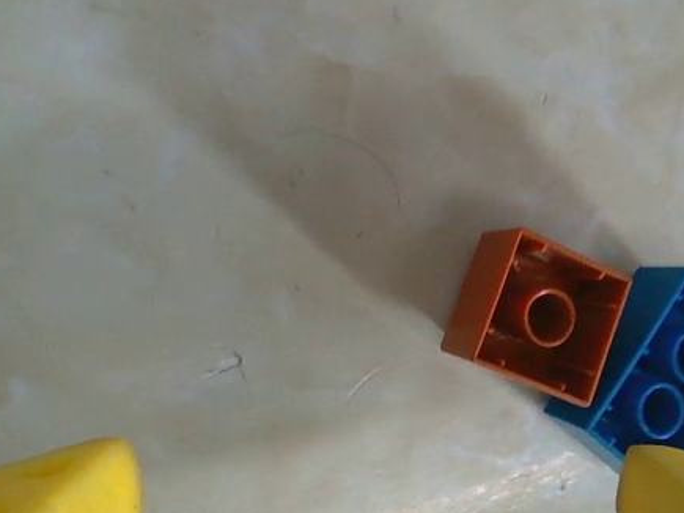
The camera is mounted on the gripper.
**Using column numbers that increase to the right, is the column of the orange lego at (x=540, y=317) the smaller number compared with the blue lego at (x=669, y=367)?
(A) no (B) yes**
(B) yes

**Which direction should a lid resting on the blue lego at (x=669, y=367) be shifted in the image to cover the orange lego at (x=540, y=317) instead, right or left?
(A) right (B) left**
(B) left

